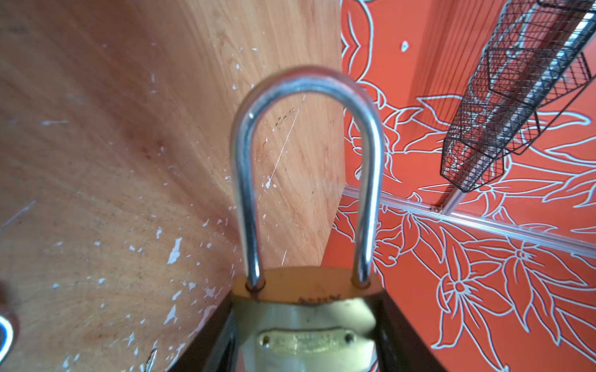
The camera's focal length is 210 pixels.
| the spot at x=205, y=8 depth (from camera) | 15.5 centimetres. |
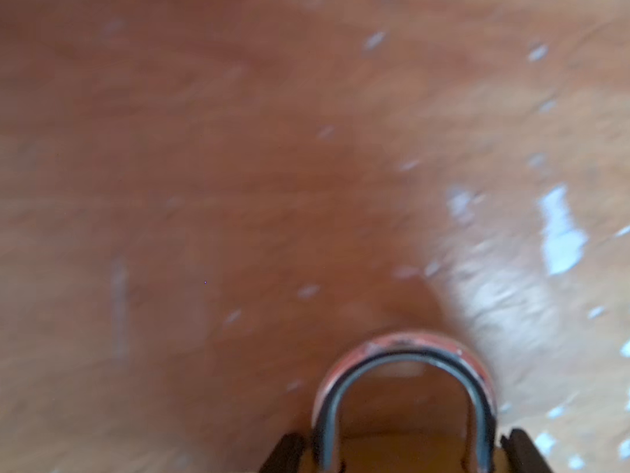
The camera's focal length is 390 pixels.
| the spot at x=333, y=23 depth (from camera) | 6.8 centimetres. |
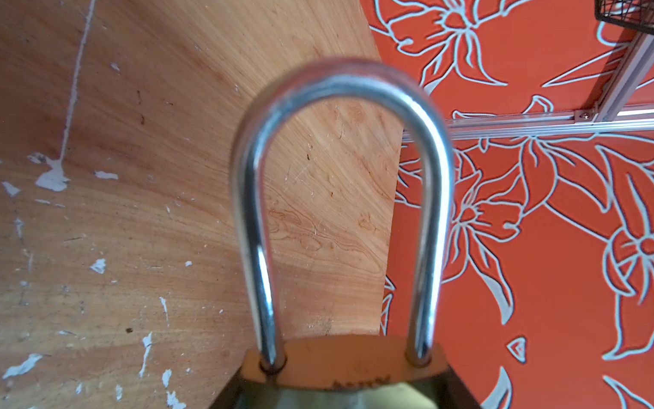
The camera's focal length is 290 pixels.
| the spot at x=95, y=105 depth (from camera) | 15.0 centimetres. |
